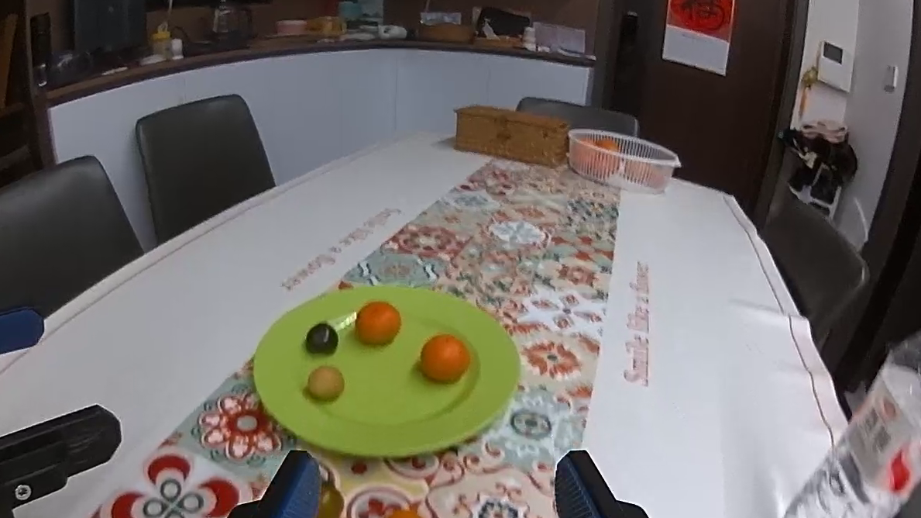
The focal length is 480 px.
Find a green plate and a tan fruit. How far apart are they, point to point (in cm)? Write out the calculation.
Green plate: at (478, 393), depth ≈ 36.9 cm
Tan fruit: at (324, 383), depth ≈ 35.3 cm
Difference in the image plane ≈ 11.7 cm
Depth difference = 36.9 - 35.3 = 1.6 cm
Total distance = √(difference in the image plane² + depth difference²) = √(11.7² + 1.6²) = 11.8 cm
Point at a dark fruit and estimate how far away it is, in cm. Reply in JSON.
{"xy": [321, 339], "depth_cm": 39.9}
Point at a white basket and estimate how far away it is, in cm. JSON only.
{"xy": [623, 158], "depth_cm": 86.9}
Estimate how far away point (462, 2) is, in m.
1.891
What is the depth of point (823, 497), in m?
0.213
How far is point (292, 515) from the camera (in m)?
0.097
